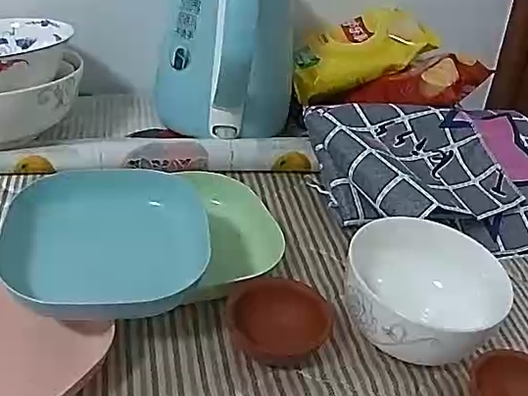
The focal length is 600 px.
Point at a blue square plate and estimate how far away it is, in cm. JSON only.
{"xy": [105, 244], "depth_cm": 41.7}
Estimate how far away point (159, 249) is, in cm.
41.2
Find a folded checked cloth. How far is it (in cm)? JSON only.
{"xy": [453, 166], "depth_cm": 56.2}
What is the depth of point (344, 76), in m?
0.65
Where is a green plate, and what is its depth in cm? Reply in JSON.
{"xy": [242, 224], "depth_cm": 50.1}
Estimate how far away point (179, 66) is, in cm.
57.9
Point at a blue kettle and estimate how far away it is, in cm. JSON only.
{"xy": [227, 38], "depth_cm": 49.6}
